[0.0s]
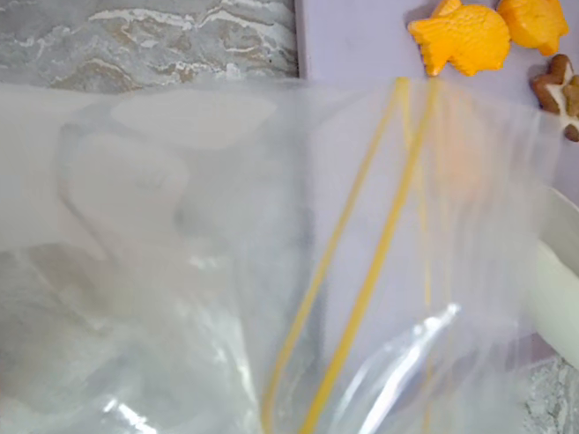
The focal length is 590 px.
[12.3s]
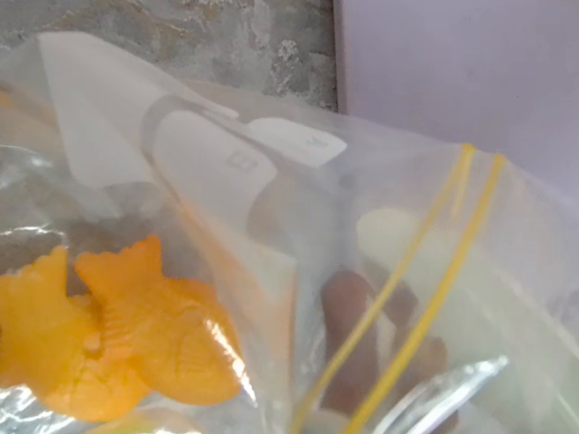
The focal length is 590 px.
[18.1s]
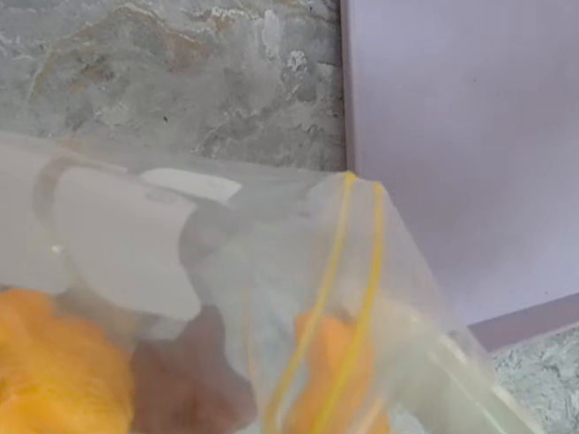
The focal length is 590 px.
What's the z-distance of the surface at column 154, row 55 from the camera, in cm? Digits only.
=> 20.6
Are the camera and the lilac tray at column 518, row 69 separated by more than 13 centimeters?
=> Yes
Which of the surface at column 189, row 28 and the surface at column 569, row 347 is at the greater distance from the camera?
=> surface at column 569, row 347
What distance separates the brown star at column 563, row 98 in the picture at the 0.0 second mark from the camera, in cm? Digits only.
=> 35.0
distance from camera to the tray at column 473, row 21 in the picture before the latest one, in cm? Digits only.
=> 27.6
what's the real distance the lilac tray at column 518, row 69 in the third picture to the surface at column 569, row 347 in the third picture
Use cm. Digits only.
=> 15.3
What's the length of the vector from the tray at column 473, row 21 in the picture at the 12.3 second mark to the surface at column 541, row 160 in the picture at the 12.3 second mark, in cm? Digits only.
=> 8.2
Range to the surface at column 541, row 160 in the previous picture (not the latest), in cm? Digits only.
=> 31.1
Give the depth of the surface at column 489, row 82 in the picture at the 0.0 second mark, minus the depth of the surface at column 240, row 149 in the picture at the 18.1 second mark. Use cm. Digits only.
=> 10.4
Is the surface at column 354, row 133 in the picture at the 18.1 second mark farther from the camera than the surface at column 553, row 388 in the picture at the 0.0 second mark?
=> No
